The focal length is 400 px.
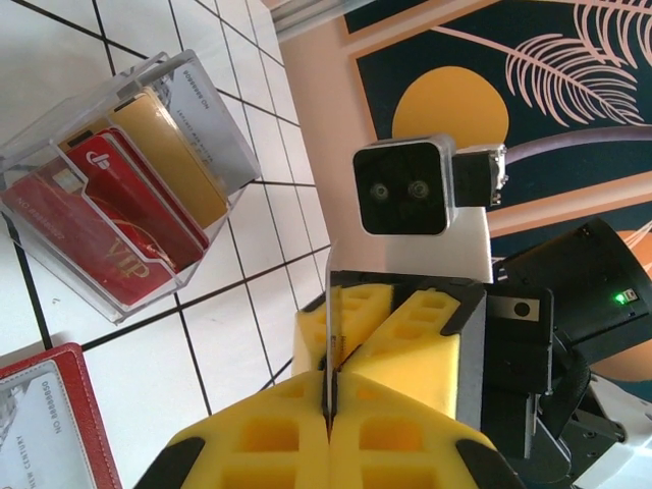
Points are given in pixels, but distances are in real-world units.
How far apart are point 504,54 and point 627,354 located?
47.5 cm

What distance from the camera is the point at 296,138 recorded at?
637 millimetres

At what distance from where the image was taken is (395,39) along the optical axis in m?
0.664

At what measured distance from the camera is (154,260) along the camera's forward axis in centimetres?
22.4

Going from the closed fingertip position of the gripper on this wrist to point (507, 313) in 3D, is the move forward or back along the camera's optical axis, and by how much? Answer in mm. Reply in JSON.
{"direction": "forward", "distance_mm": 75}

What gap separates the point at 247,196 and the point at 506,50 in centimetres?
48.1

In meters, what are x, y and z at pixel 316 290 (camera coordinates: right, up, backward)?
(-0.011, -0.061, -0.557)

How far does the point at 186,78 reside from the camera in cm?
24.3

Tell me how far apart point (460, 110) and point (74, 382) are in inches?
25.02

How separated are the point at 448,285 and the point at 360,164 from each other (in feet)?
0.215

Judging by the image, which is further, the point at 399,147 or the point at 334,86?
the point at 334,86

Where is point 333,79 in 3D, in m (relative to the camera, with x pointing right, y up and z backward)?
(0.017, 0.290, -0.698)

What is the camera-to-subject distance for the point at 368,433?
0.069 m

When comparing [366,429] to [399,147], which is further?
[399,147]

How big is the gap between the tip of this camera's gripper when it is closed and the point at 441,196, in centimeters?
10.7

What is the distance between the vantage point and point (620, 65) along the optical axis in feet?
1.900

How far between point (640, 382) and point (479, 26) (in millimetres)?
573

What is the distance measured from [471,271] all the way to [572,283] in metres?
0.074

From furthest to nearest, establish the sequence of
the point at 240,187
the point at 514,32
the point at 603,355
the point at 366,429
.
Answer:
1. the point at 514,32
2. the point at 240,187
3. the point at 603,355
4. the point at 366,429

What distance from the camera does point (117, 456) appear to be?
21.9 centimetres

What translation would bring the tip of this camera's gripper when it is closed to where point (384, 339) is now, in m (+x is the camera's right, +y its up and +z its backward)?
(0.017, 0.007, -0.026)

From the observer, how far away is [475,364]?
0.454 ft

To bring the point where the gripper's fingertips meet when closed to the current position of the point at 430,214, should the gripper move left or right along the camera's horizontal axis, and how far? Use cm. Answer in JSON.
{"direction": "right", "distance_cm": 4.5}

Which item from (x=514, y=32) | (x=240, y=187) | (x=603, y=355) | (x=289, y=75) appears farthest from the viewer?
(x=289, y=75)

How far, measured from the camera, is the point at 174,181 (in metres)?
0.236

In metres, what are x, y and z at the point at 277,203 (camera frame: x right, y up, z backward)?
(-0.058, 0.054, -0.504)

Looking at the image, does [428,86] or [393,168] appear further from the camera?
[428,86]
